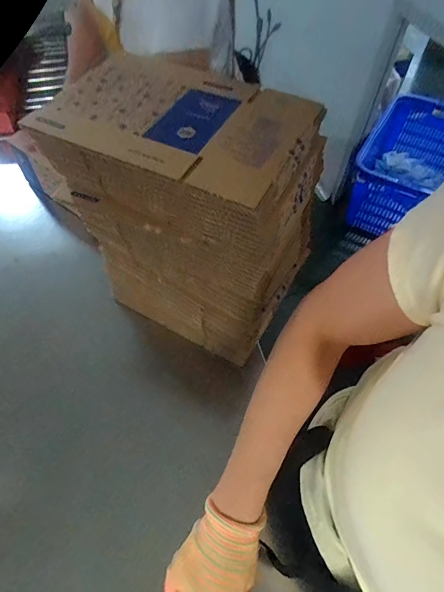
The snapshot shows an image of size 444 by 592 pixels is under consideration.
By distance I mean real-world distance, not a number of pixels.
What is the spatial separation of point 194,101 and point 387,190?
4.466 ft

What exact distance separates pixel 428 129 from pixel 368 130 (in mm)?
383

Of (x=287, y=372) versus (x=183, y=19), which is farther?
(x=183, y=19)

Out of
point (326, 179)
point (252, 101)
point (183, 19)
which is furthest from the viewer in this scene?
point (326, 179)

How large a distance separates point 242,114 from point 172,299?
32.7 cm

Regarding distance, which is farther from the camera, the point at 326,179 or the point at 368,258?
the point at 326,179

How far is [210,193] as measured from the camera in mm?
393

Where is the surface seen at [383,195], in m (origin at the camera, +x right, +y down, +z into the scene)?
(0.701, -0.435, 1.641)

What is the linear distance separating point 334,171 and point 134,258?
1451 millimetres

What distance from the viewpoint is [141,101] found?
0.482m

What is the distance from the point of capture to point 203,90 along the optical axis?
1.612ft

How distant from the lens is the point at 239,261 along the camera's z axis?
1.588 feet

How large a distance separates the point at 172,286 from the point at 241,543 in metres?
0.389

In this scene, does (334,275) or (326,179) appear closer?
(334,275)

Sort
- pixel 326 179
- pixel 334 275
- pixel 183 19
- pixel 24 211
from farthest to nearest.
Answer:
pixel 326 179 > pixel 24 211 > pixel 183 19 > pixel 334 275

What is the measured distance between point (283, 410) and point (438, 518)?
0.200 meters

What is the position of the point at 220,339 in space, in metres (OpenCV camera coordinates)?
(-0.003, 0.078, 0.674)

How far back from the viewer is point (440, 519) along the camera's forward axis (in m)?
0.180

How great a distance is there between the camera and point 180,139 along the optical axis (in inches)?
17.19

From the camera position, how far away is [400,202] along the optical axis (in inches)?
65.63

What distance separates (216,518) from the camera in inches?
14.84

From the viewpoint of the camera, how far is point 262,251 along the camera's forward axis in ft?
1.497

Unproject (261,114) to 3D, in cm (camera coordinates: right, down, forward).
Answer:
(4.8, -21.7, 45.3)
